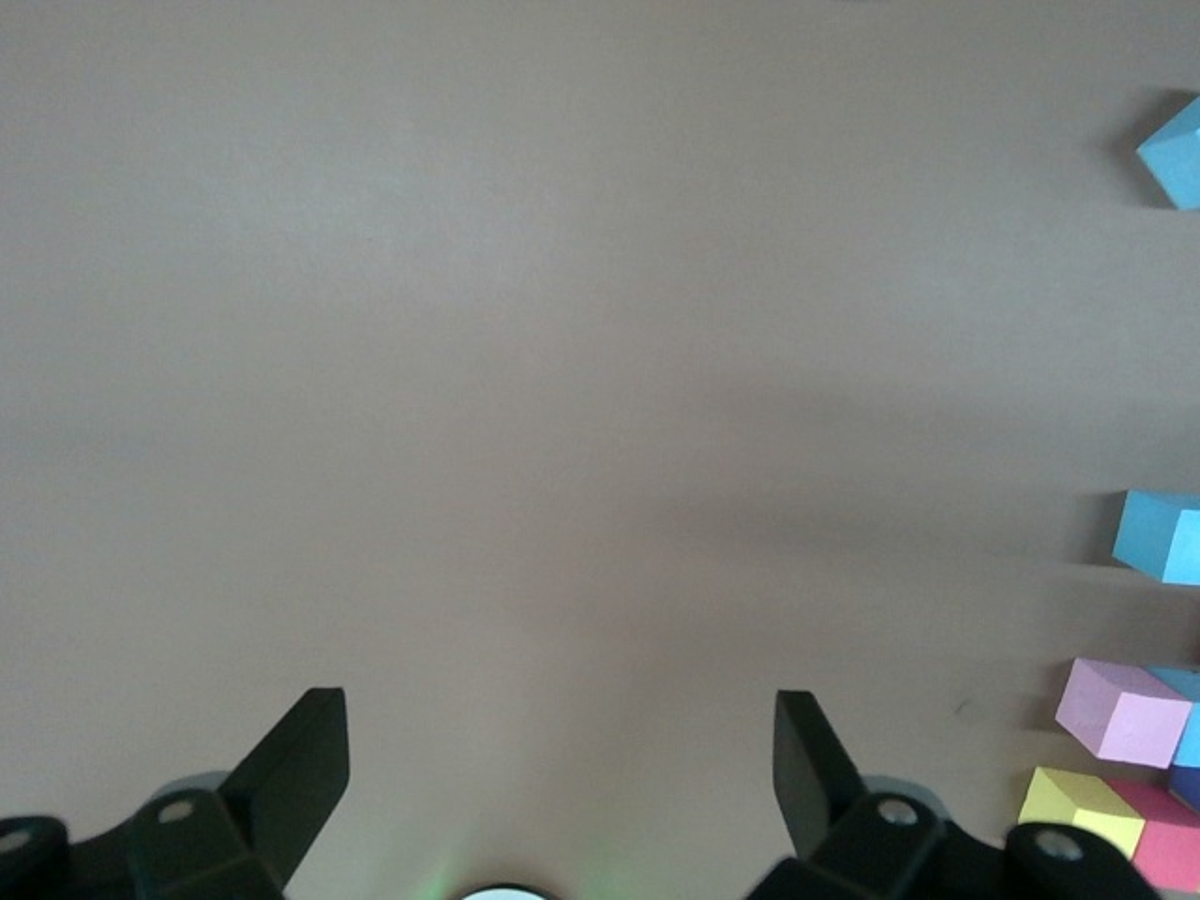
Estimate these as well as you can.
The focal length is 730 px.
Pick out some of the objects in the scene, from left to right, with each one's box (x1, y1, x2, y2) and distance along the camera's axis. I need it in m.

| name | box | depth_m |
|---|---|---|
| yellow cube | [1018, 767, 1146, 859] | 0.643 |
| light purple cube | [1056, 658, 1192, 769] | 0.587 |
| light blue cube | [1114, 491, 1200, 585] | 0.574 |

